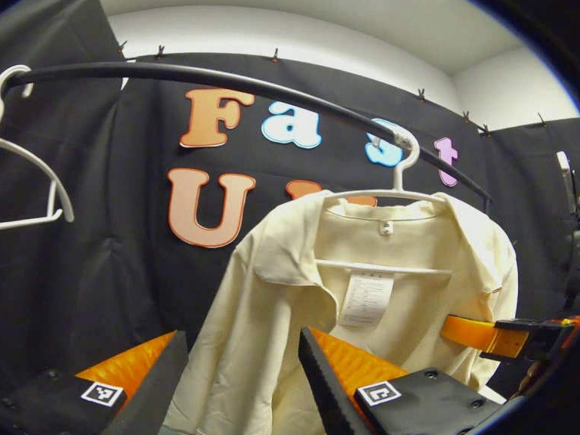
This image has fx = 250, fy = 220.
<question>Farther one, the spot at [112, 171] or the spot at [44, 178]?</question>
<answer>Ranking the spot at [112, 171] and the spot at [44, 178] by depth, the farther comes out as the spot at [112, 171].</answer>
<question>Farther one, the spot at [259, 382] or the spot at [152, 150]?</question>
<answer>Ranking the spot at [259, 382] and the spot at [152, 150] by depth, the farther comes out as the spot at [152, 150].</answer>
<question>Farther one, the spot at [305, 221] or the spot at [221, 117]?</question>
<answer>Ranking the spot at [305, 221] and the spot at [221, 117] by depth, the farther comes out as the spot at [221, 117].</answer>
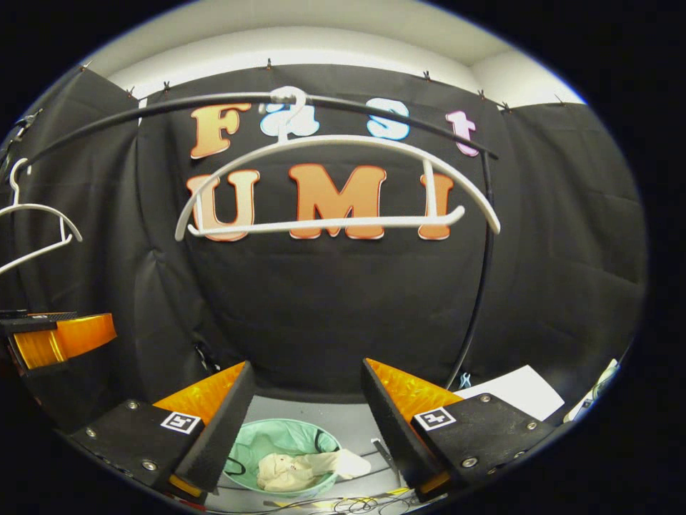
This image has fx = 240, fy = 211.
<question>Farther one, the spot at [243, 237] or the spot at [476, 245]?</question>
<answer>Ranking the spot at [243, 237] and the spot at [476, 245] by depth, the farther comes out as the spot at [476, 245].</answer>
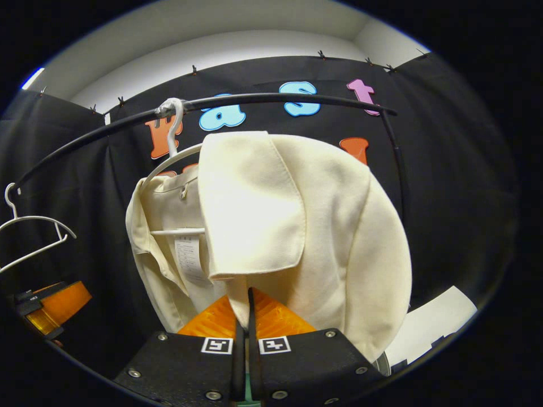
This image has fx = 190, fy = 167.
<question>Farther one, the spot at [125, 286] or the spot at [384, 230]?</question>
<answer>Ranking the spot at [125, 286] and the spot at [384, 230] by depth, the farther comes out as the spot at [125, 286].</answer>
